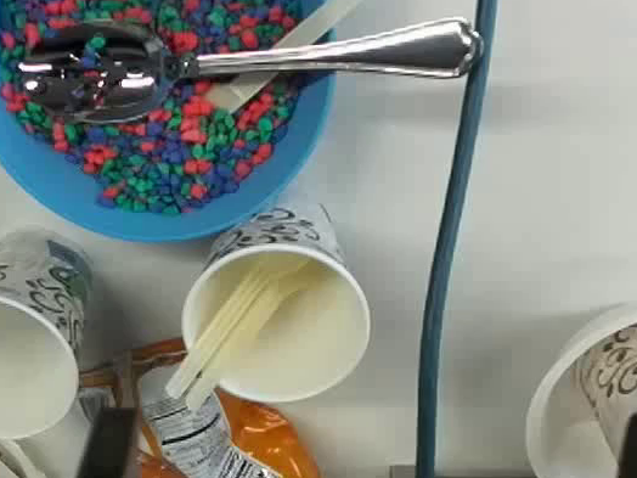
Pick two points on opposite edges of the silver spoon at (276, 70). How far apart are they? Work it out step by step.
True span ≈ 20.7 cm
Edge pixels: (18, 73), (469, 69)
Span in pixels = √((469 - 18)² + (73 - 69)²) = 451 px
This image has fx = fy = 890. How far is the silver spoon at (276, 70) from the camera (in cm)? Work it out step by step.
Distance = focal length · true span / span in pixels = 890 · 20.7 / 451 = 40.8 cm
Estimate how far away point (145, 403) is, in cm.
53.3
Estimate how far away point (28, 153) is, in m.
0.454
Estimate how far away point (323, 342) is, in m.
0.444
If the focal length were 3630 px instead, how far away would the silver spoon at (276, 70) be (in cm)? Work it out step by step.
Distance = focal length · true span / span in pixels = 3630 · 20.7 / 451 = 166.6 cm
